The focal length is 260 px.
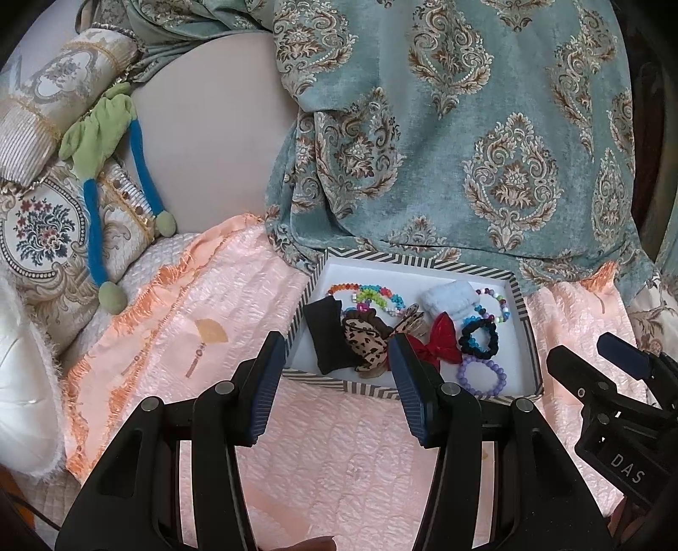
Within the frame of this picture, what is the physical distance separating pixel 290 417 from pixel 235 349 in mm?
130

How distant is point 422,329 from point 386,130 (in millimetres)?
331

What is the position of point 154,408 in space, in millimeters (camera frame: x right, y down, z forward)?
(-58, 42, 61)

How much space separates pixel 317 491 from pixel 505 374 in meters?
0.266

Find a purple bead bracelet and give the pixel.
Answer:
(481,374)

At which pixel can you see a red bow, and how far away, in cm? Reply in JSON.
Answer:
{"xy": [443, 339], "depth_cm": 30.9}

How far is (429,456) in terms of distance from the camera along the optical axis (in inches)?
8.62

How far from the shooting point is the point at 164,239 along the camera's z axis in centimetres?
62.6

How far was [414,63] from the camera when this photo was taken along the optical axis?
300 millimetres

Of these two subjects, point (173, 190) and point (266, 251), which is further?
point (173, 190)

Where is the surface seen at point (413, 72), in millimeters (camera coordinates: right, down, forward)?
(124, -327, 309)

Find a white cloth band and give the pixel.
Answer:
[448,299]

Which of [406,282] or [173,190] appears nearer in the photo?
[406,282]

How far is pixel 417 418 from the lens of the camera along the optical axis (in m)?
0.072

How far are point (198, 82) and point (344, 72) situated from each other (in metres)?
0.348

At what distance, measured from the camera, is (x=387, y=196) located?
44.4 centimetres

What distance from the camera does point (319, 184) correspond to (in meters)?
0.445

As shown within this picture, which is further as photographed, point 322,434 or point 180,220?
point 180,220

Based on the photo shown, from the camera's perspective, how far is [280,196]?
458 mm

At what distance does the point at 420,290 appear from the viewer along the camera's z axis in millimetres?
399
